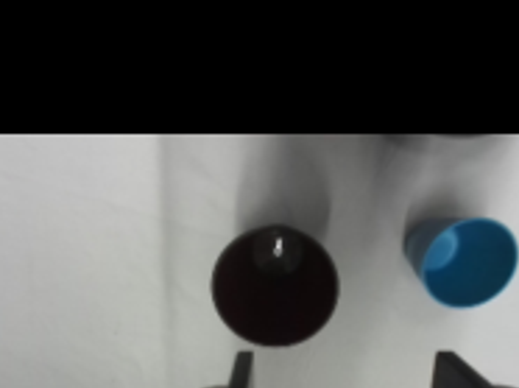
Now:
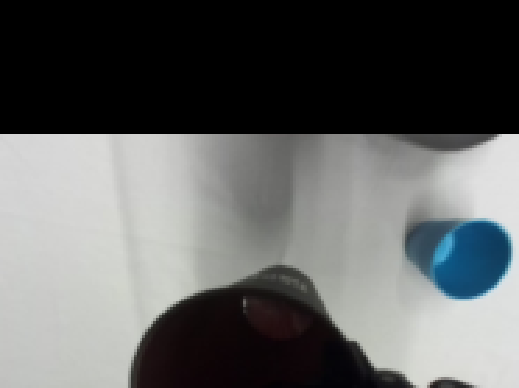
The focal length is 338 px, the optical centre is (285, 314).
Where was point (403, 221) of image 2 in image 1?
[403, 218]
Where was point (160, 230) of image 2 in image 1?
[142, 200]
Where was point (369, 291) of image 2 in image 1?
[359, 290]
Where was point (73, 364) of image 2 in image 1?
[46, 330]
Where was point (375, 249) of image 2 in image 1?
[369, 245]
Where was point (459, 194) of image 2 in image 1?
[468, 192]
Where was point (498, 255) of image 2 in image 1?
[501, 260]
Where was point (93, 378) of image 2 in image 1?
[65, 347]
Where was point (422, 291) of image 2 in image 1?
[418, 296]
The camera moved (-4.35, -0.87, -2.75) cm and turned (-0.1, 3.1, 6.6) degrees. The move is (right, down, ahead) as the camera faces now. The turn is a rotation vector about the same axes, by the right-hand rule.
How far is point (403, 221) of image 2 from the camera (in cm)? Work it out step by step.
Same point in image 1: (403, 218)
Lens distortion: small
Corrected for the turn = (403, 218) rotated by (0.1, -3.1, -6.6) degrees = (371, 207)
Disparity in x = 371 − 403 = -32 px
Pixels from centre = 371 − 285 = 86 px
Depth = (focal length × move right − pixels from centre × move ahead) / disparity = (338 × (-4.35) − 86 × (-2.75)) / (-32) = (-1470.3 − (-236.5)) / (-32) = -1233.8 / (-32) = 38.6 cm
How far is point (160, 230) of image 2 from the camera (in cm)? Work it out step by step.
Same point in image 1: (142, 200)
Lens distortion: small
Corrected for the turn = (142, 200) rotated by (0.1, -3.1, -6.6) degrees = (107, 215)
Disparity in x = 107 − 160 = -53 px
Pixels from centre = 107 − 285 = -178 px
Depth = (focal length × move right − pixels from centre × move ahead) / disparity = (338 × (-4.35) − (-178) × (-2.75)) / (-53) = (-1470.3 − 489.5) / (-53) = -1959.8 / (-53) = 37.0 cm
